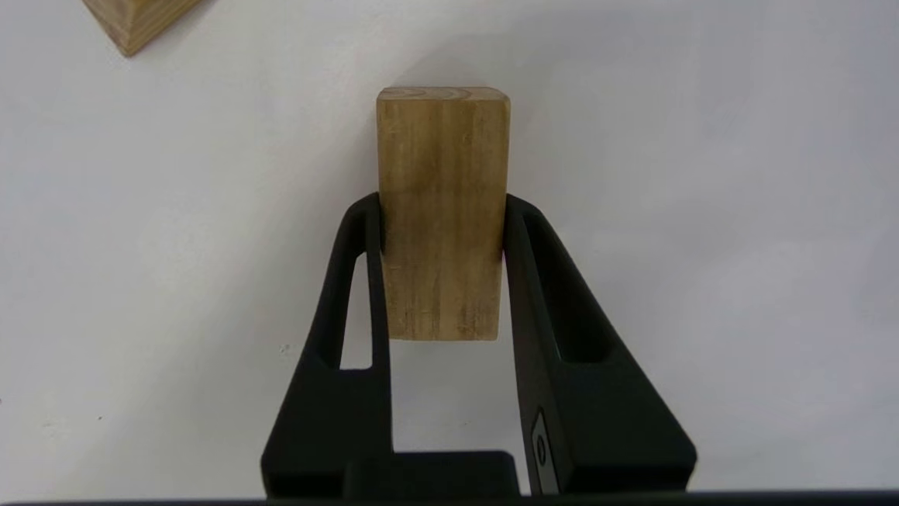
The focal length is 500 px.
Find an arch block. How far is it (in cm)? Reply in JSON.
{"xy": [442, 212], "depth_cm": 11.3}
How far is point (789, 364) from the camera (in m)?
0.155
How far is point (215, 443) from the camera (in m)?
0.184
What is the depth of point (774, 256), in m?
0.144
